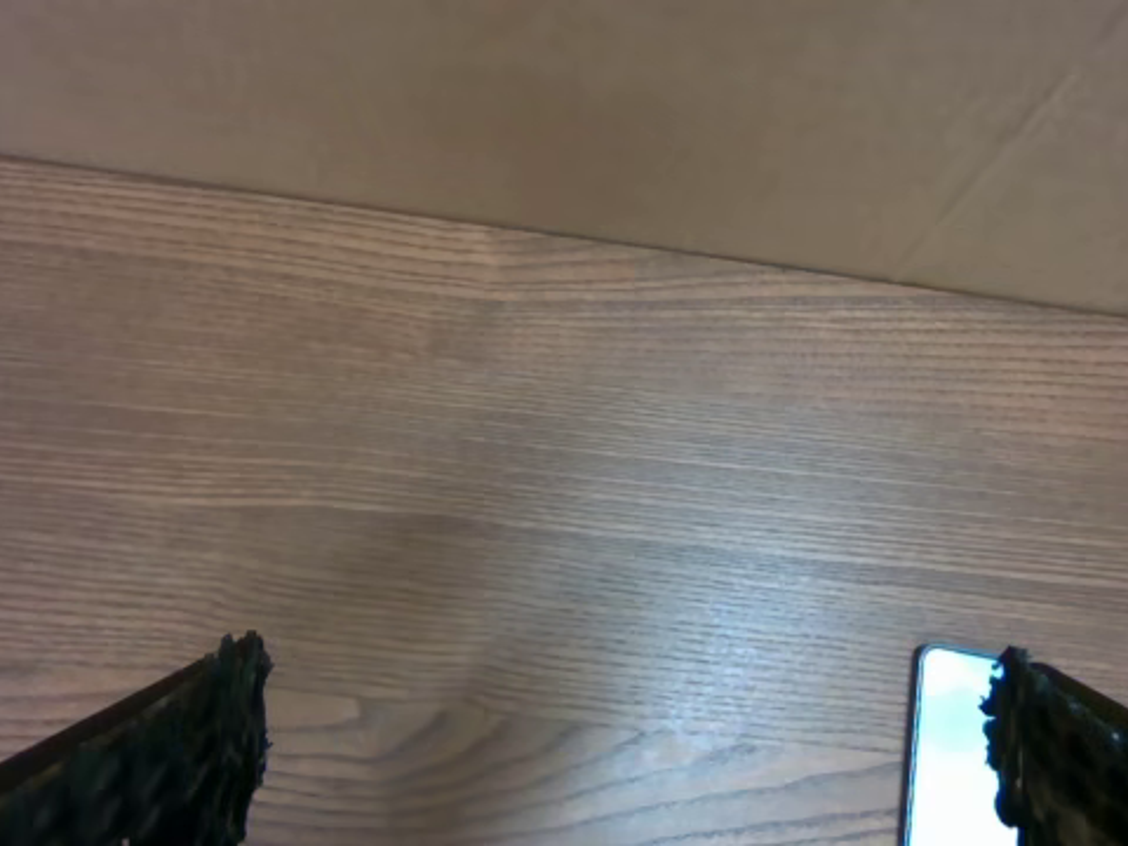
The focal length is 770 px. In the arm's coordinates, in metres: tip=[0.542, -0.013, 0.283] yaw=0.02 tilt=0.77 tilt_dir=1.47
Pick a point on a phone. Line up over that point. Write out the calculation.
Phone: at (950, 790)
Going straight down, the gripper lands at: (565, 676)
Error right in the picture ≈ 0.184 m
Error up in the picture ≈ -0.052 m
Picture right, in the arm's axes = (cos(yaw), sin(yaw)) = (cos(0.02), sin(0.02)) = (1.000, 0.020)
Picture up, in the arm's axes = (-sin(yaw), cos(yaw)) = (-0.020, 1.000)
Move = error right × picture right + error up × picture up = 0.184 × (1.000, 0.020) + (-0.052) × (-0.020, 1.000) = (0.185, -0.048) m
Goal = tip + move = (0.542, -0.013) + (0.185, -0.048) = (0.727, -0.061) m
Length of the move = √(0.185² + (-0.048)²) = 0.191 m
Lined up before moving (within 0.02 m)? 0.191 ≥ 0.02, so no
